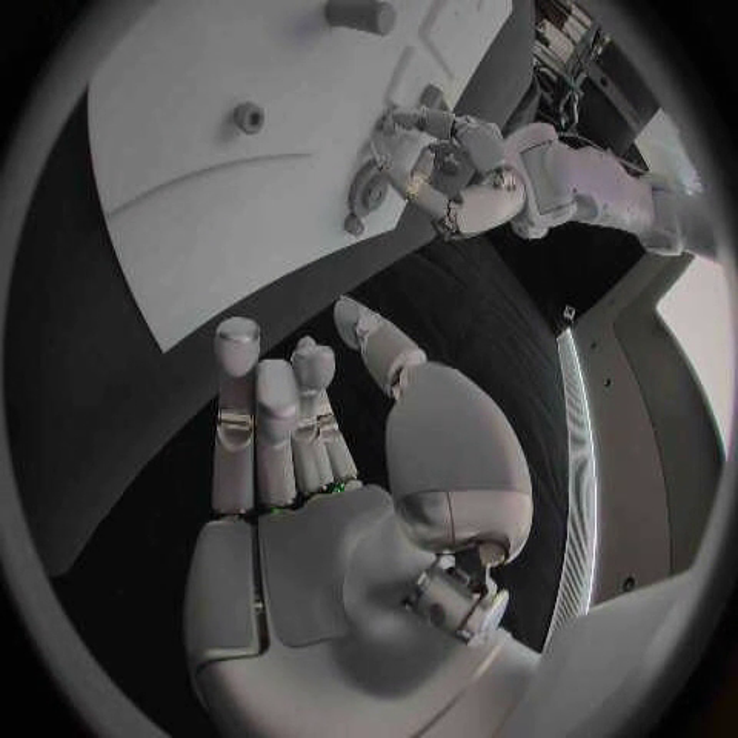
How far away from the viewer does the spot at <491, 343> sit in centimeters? It's roughly 131 centimeters from the lens.
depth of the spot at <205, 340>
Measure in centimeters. Approximately 17 centimeters.
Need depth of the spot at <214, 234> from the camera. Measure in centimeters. The depth is 11 centimeters.
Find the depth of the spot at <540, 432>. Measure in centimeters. Somewhere near 112 centimeters.
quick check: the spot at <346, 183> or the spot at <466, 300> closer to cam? The spot at <346, 183> is in front.
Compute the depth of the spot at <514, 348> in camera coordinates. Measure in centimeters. Close to 132 centimeters.
